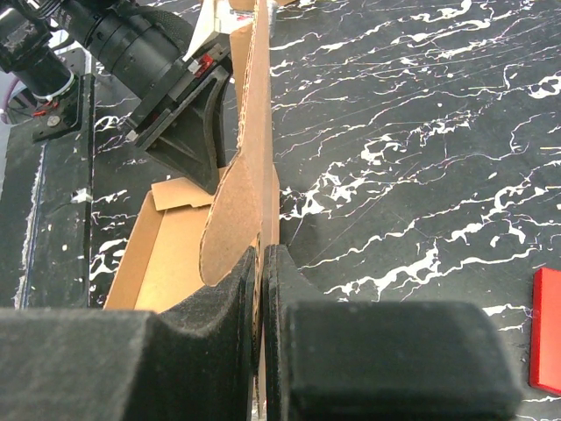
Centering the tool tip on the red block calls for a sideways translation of 19.8 centimeters right.
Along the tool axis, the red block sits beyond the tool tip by 0.8 centimeters.
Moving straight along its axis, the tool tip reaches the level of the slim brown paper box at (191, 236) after 11.6 centimeters.
